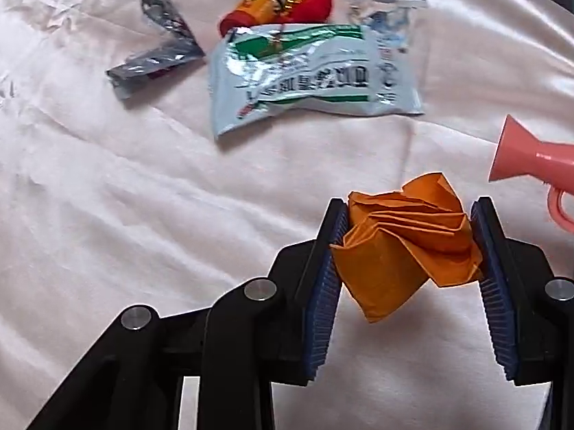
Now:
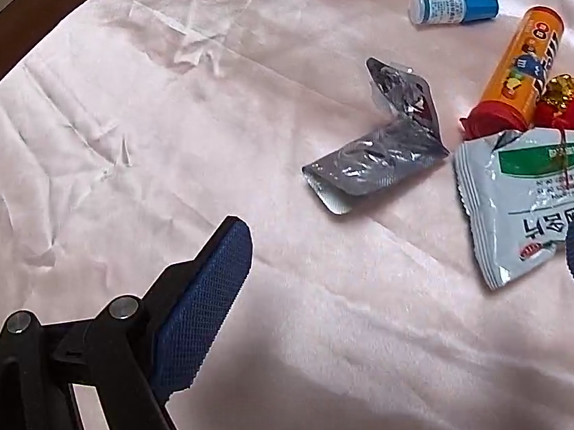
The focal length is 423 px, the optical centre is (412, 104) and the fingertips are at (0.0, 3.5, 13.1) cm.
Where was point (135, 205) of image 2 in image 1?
[14, 121]
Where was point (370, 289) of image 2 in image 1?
[143, 151]
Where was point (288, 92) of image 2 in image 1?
[114, 33]
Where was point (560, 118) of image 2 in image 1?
[286, 17]
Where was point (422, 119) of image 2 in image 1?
[184, 31]
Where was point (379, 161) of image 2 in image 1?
[152, 61]
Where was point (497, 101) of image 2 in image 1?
[237, 11]
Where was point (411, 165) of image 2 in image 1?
[173, 62]
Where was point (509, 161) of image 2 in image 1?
[238, 50]
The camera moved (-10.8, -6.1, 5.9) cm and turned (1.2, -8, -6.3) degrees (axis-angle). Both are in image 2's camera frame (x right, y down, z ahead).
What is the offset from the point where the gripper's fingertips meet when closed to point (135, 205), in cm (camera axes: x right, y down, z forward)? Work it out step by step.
Match in image 1: (14, 121)
Lens distortion: too large to triangulate
Depth ≈ 16.8 cm
Right of the camera ≈ -13.4 cm
Down from the camera ≈ 4.9 cm
From the fingertips = (right, down, depth) − fingertips = (-13.4, 4.9, 16.8) − (0.0, 3.5, 13.1) = (-13.4, 1.4, 3.7) cm
Between the fingers? no
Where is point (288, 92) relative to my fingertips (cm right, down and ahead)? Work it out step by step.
Match in image 1: (114, 33)
Lens distortion: too large to triangulate
Depth ≈ 21.8 cm
Right of the camera ≈ -6.6 cm
Down from the camera ≈ -0.7 cm
From the fingertips = (right, down, depth) − fingertips = (-6.6, -0.7, 21.8) − (0.0, 3.5, 13.1) = (-6.6, -4.2, 8.7) cm
Between the fingers? no
